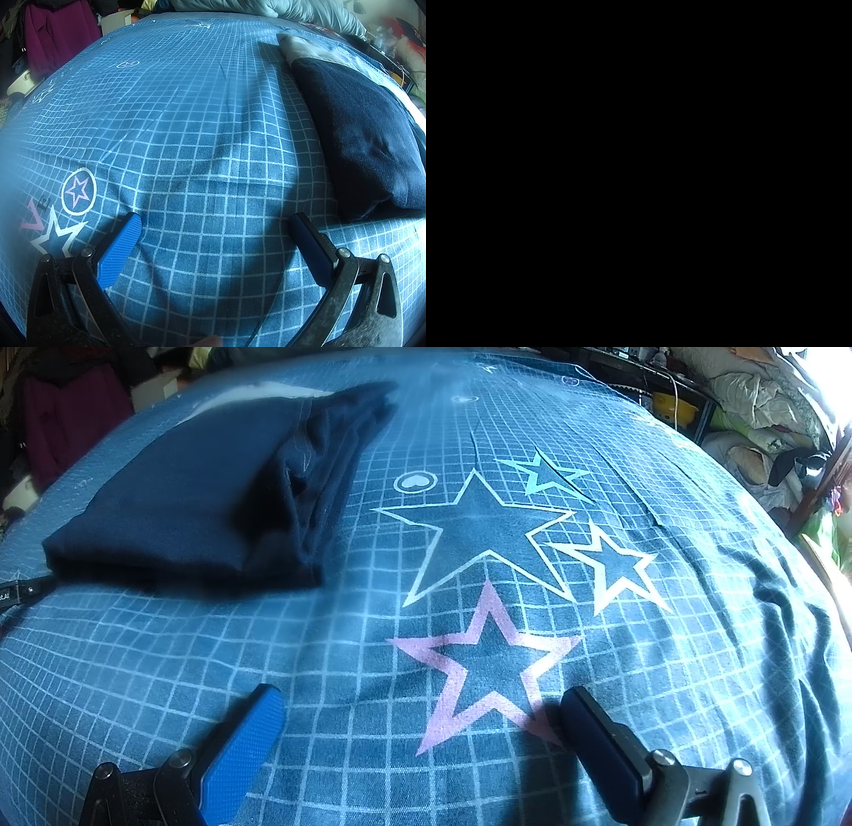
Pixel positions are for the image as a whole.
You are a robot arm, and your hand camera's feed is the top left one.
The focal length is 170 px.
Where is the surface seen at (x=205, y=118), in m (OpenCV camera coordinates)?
(-0.008, -0.056, 0.170)

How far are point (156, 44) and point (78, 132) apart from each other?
0.802ft

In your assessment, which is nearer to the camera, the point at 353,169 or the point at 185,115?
the point at 353,169

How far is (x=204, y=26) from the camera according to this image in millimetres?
348

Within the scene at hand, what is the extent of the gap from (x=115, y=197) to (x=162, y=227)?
0.166 feet

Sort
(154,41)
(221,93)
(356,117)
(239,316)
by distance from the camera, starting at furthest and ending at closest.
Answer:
(154,41) > (221,93) > (356,117) > (239,316)

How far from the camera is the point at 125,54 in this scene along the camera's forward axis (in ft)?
0.827

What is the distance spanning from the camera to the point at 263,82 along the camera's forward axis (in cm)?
19.9

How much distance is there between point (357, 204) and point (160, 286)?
0.166 metres

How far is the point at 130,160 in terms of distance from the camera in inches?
5.77

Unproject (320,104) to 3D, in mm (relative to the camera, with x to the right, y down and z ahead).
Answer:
(121, -78, 156)

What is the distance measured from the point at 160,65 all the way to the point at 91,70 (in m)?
0.158

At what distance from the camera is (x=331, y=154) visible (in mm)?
132

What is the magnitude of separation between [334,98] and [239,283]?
0.208 meters

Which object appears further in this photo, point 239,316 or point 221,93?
point 221,93

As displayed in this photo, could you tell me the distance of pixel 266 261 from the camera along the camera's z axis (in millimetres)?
110

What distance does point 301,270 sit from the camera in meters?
0.104

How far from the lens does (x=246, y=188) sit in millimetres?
136

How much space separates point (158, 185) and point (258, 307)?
12.5cm

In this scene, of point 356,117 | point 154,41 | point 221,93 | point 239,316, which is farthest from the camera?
point 154,41

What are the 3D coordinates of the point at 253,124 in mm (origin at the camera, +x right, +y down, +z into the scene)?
(40, -48, 162)

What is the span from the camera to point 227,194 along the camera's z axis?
13.4 centimetres
